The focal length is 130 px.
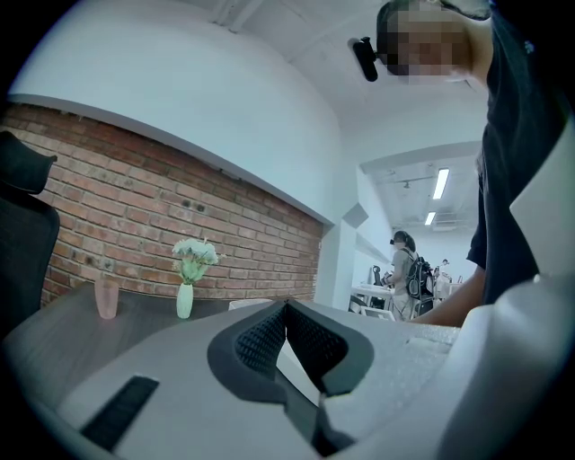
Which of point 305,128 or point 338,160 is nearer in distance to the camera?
point 305,128

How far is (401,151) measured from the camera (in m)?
1.01

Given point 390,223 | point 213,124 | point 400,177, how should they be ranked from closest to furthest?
point 213,124
point 400,177
point 390,223

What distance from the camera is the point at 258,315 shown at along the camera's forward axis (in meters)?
0.08

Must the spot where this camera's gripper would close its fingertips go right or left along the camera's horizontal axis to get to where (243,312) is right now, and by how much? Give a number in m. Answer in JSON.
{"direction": "left", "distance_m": 0.038}

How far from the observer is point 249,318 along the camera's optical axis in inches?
2.94

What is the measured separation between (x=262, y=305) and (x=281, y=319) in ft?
0.06

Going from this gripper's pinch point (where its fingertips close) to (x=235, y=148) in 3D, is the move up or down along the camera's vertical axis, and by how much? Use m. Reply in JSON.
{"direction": "up", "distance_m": 0.465}

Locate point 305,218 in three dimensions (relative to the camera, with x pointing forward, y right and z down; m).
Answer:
(1.162, 0.163, -0.105)

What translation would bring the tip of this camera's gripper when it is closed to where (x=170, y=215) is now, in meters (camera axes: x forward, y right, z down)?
(0.400, -0.541, -0.126)

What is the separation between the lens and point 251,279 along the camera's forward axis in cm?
78.3

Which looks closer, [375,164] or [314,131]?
[314,131]

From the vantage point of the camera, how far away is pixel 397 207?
10.870ft

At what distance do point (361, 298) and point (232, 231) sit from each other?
6.940ft

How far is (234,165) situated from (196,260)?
0.47m

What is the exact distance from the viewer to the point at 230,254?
0.71 metres

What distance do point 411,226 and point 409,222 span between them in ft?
0.56

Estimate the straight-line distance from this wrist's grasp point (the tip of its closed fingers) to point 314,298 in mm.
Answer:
1276

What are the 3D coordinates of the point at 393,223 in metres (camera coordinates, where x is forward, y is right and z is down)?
(4.037, 3.684, -0.267)

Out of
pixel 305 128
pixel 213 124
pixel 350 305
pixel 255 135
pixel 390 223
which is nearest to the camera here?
pixel 213 124

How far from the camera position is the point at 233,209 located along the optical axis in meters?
0.73

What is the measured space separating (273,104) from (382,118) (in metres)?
1.38

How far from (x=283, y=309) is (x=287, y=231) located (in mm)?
911

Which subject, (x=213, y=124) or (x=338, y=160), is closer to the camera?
(x=213, y=124)

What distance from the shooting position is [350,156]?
140.5 cm

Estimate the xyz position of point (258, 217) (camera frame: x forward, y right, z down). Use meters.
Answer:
(0.840, -0.180, -0.082)

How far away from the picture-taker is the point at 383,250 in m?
3.07
